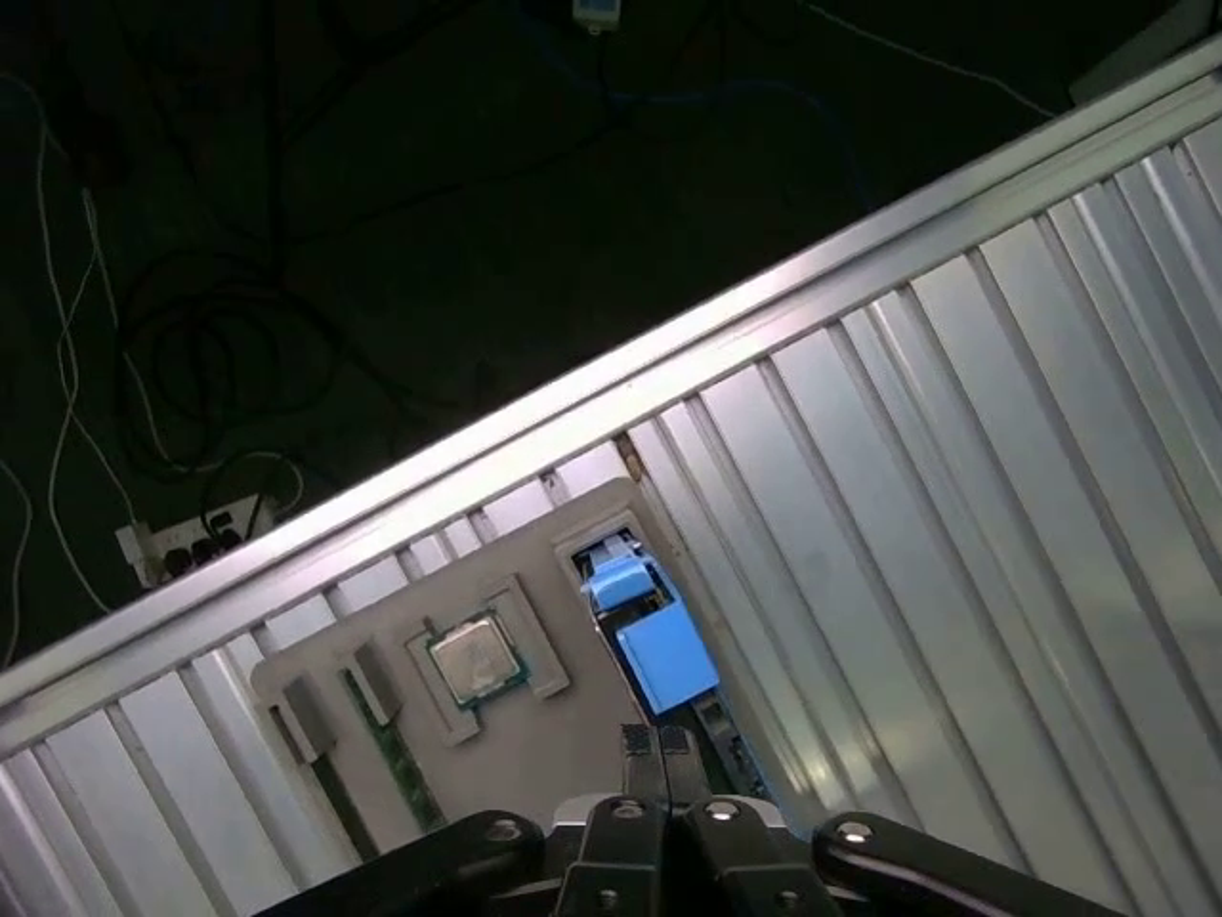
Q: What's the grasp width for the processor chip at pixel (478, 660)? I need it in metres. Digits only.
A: 0.035
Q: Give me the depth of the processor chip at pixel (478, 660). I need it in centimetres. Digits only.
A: 34.7
